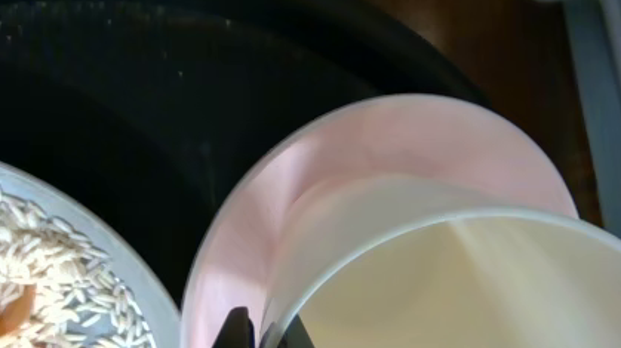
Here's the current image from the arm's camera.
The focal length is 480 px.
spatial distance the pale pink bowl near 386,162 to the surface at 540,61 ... 107 millimetres
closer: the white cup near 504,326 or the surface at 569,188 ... the white cup near 504,326
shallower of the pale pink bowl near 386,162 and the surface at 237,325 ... the surface at 237,325
